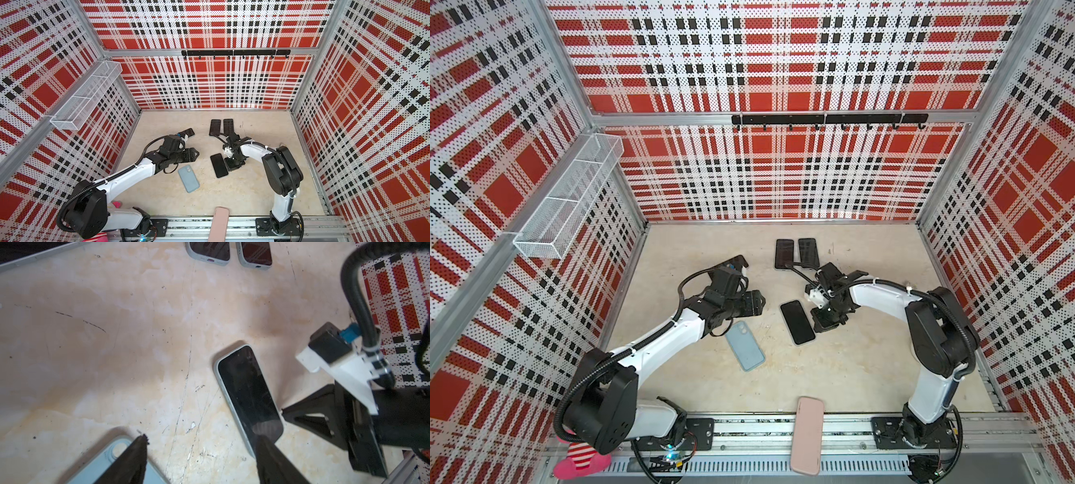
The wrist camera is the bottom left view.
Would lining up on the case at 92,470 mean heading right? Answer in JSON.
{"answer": false}

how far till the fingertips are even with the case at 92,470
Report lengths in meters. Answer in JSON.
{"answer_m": 0.033}

